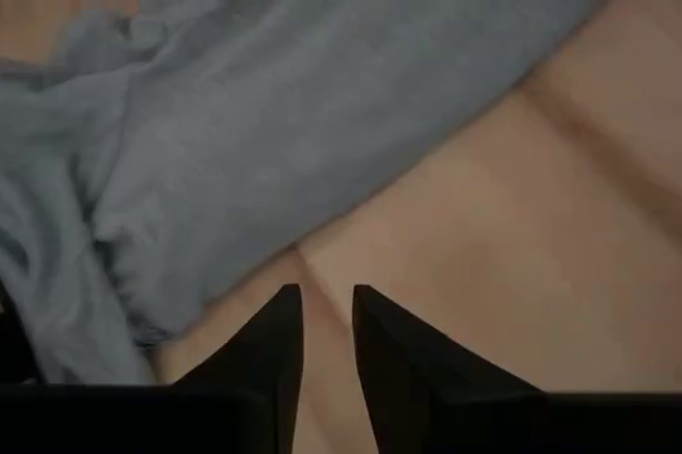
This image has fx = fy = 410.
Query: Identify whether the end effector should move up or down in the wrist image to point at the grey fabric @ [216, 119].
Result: up
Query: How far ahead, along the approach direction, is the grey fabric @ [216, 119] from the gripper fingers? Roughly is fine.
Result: 156 mm
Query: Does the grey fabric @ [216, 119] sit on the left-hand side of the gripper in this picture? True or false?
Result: true
